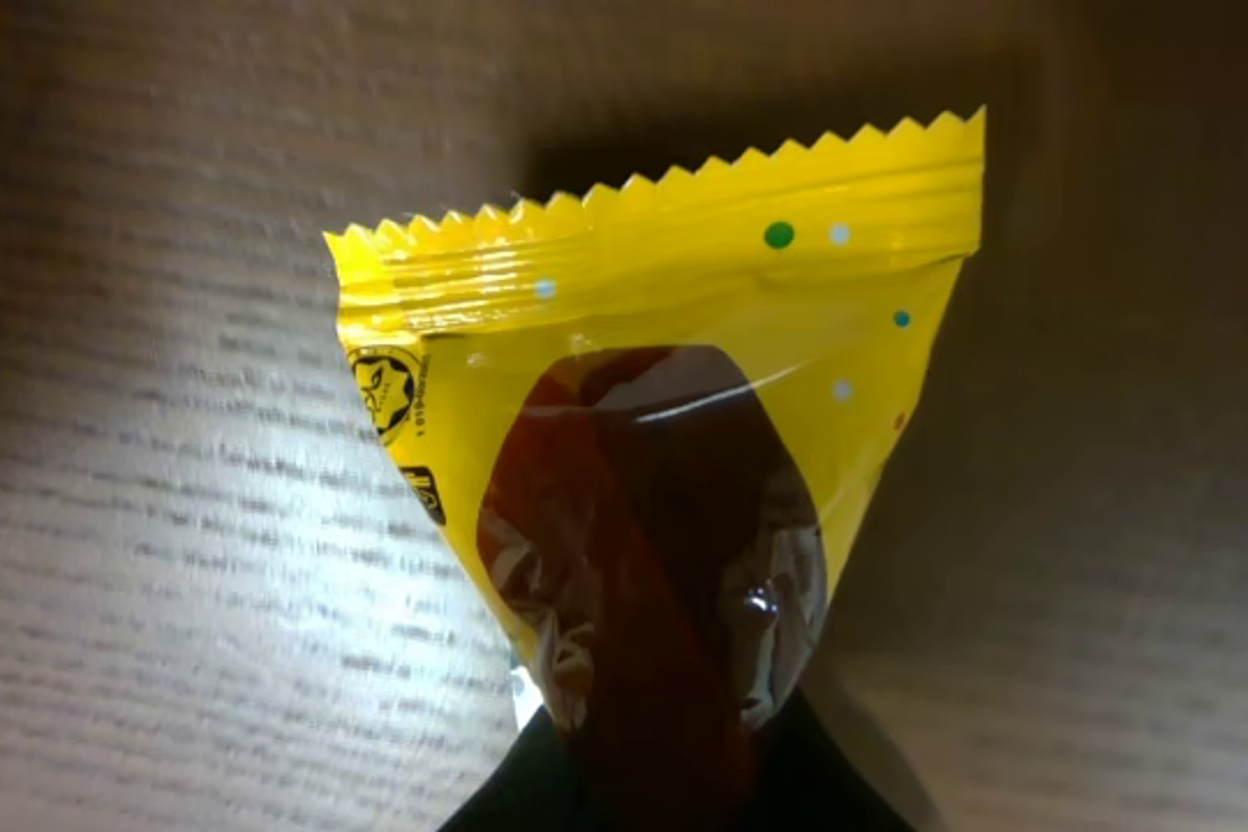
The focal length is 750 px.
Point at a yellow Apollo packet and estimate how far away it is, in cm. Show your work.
Position in the image: (639, 350)
Endpoints: (652, 180), (760, 729)
Size in pixels = √((760 − 652)² + (729 − 180)²) = 560 px
Physical size ≈ 5.1 cm
Depth = focal length × physical size / size in pixels = 750 × 5.1 / 560 = 6.8 cm
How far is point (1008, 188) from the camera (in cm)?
8.4
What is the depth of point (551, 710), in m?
0.069
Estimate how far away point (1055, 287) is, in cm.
8.7
